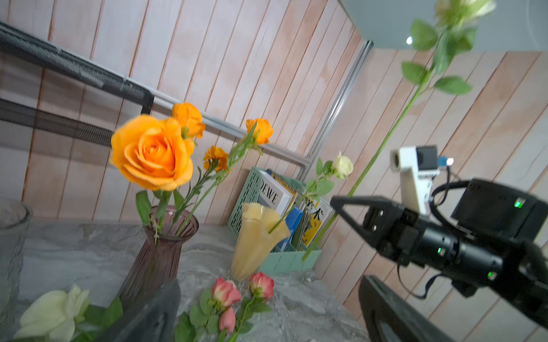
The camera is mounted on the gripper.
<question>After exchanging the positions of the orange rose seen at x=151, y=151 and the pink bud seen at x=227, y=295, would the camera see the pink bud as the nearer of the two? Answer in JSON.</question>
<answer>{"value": "yes"}</answer>
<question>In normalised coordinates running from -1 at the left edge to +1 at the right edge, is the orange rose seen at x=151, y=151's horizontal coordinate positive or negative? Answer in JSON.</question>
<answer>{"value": "negative"}</answer>
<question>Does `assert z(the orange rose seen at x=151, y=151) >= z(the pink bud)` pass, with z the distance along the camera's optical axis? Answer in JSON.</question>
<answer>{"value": "no"}</answer>
